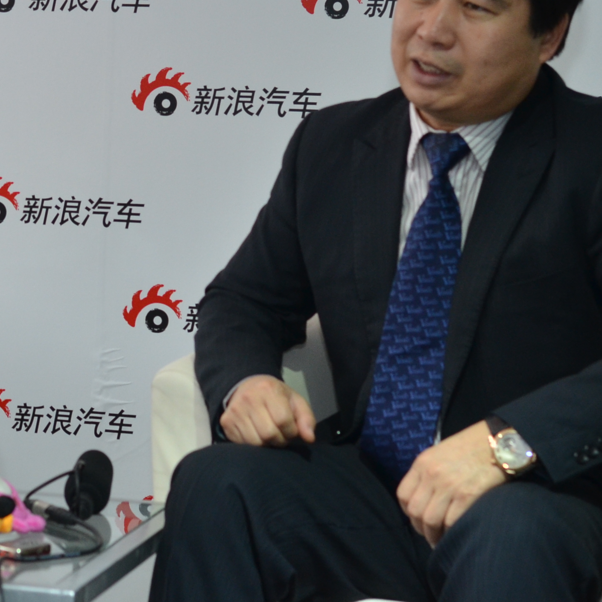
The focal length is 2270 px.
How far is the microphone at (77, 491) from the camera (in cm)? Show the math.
Opposite edges: (29, 508), (104, 453)
Physical size across the view: about 11.2 cm
Size in pixels = sqrt((104 - 29)^2 + (508 - 453)^2) = 93 px
Distance from the camera = focal length * physical size / size in pixels = 2270 * 11.2 / 93 = 273.4 cm
